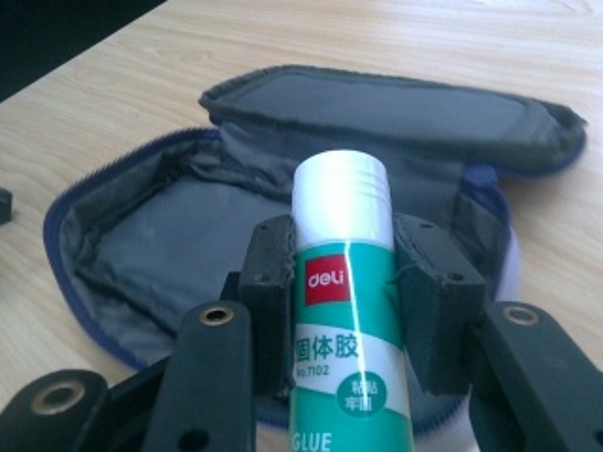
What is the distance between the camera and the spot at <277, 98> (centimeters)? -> Its depth is about 27.1 cm.
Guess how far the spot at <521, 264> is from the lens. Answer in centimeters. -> 18.7 cm.
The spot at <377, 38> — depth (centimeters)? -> That's 34.9 cm.
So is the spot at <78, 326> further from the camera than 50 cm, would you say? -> no
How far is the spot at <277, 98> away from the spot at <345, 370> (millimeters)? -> I get 224 mm.
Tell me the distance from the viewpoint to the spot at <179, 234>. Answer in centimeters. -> 23.0 cm, roughly.
